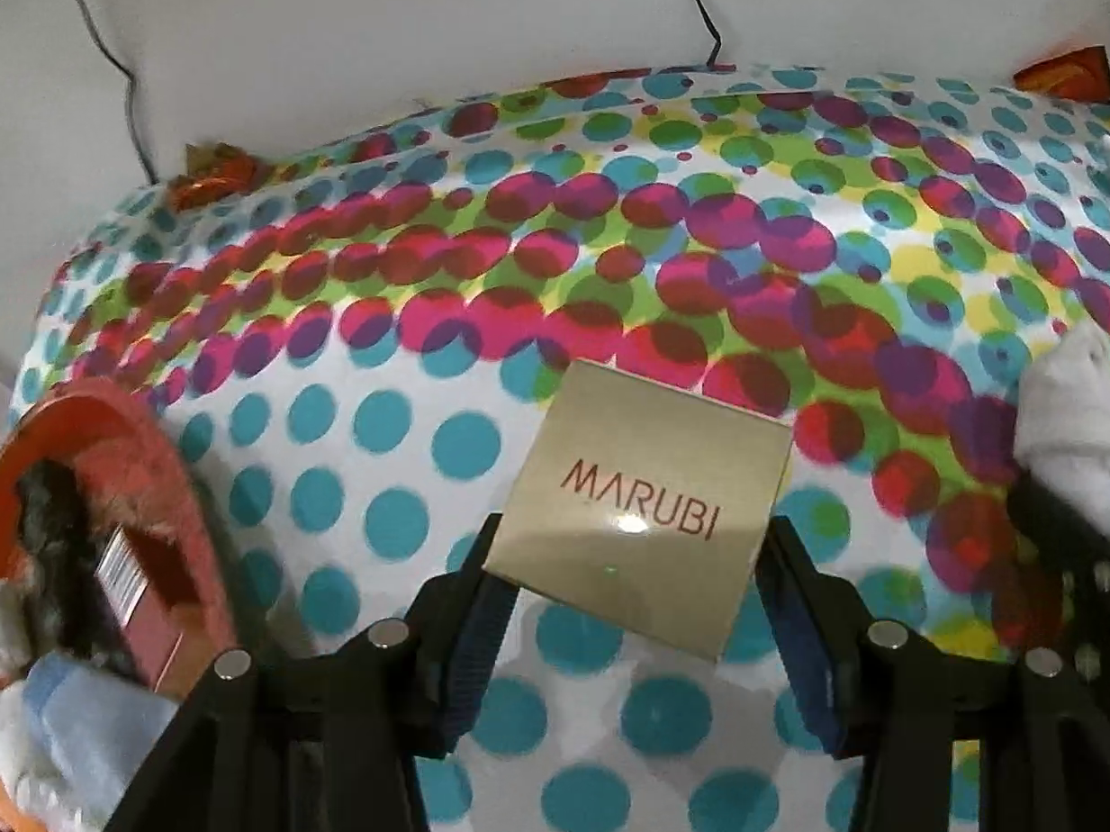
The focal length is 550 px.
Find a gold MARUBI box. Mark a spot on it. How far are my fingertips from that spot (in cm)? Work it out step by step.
Where the fingertips would meet: pixel (636, 521), depth ~ 13.1 cm
Gold MARUBI box: pixel (647, 509), depth ~ 9.0 cm
Ahead = object depth - fingertip depth = 9.0 - 13.1 = -4.1 cm
Right of the fingertips ~ 0.2 cm
Down from the fingertips ~ -1.3 cm
Straight-line distance = sqrt(ahead**2 + right**2 + down**2) = sqrt((-4.1)**2 + 0.2**2 + (-1.3)**2) = 4.3 cm
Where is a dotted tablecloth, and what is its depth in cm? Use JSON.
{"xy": [737, 261], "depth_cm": 20.2}
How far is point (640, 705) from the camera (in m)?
0.132
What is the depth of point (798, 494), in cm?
15.7
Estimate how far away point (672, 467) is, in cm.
9.3
